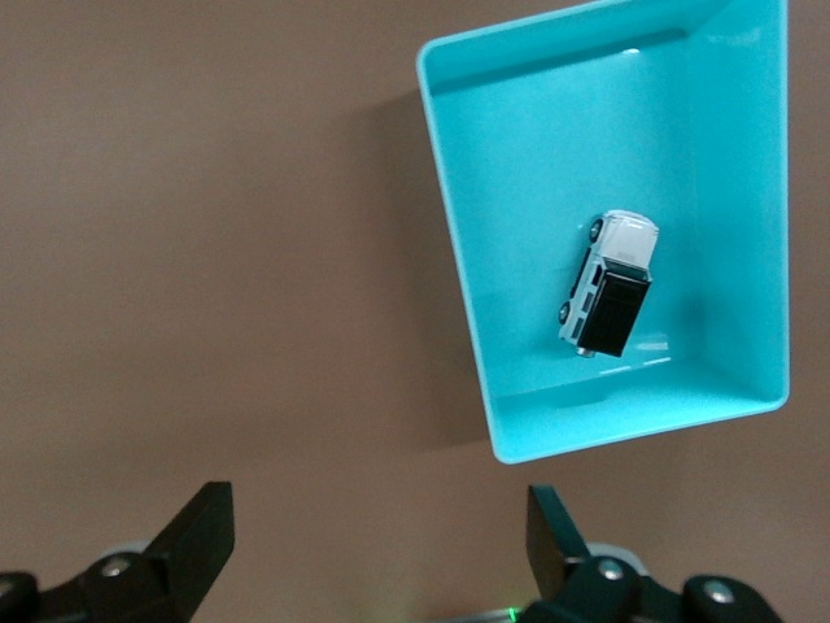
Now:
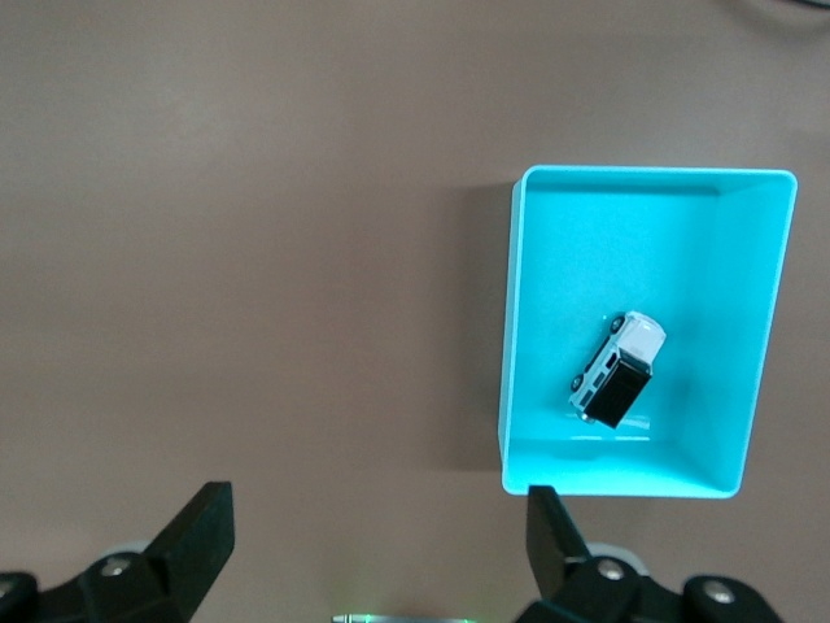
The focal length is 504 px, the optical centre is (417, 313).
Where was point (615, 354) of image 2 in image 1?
[600, 267]
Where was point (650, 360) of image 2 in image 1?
[645, 263]
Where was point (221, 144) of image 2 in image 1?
[63, 127]
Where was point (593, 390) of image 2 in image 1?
[583, 316]
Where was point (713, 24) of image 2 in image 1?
out of view
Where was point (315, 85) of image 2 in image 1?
[152, 23]
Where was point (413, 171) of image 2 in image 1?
[300, 103]
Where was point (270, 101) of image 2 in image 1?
[104, 58]
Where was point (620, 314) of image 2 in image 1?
[597, 217]
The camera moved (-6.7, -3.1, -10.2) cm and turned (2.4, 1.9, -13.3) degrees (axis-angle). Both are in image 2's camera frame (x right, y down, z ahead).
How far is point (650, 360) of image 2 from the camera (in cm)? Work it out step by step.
In image 1: (645, 263)
Lens distortion: small
With the camera's turn undone = (645, 263) rotated by (-2.4, -1.9, 13.3) degrees = (628, 336)
Shift in y = 336 − 360 = -24 px
Pixels from centre = 336 − 313 = 23 px
Depth = (focal length × move down − pixels from centre × move ahead) ÷ shift = (504 × (-3.1) − 23 × (-10.2)) ÷ (-24) = (-1562.4 − (-234.6)) ÷ (-24) = -1327.8 ÷ (-24) = 55.3 cm
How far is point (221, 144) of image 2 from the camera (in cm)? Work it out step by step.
In image 1: (63, 127)
Lens distortion: small
With the camera's turn undone = (63, 127) rotated by (-2.4, -1.9, 13.3) degrees = (95, 68)
Shift in x = 95 − 221 = -126 px
Pixels from centre = 95 − 417 = -322 px
Depth = (focal length × move right − pixels from centre × move ahead) ÷ shift = (504 × (-6.7) − (-322) × (-10.2)) ÷ (-126) = (-3376.8 − 3284.4) ÷ (-126) = -6661.2 ÷ (-126) = 52.9 cm
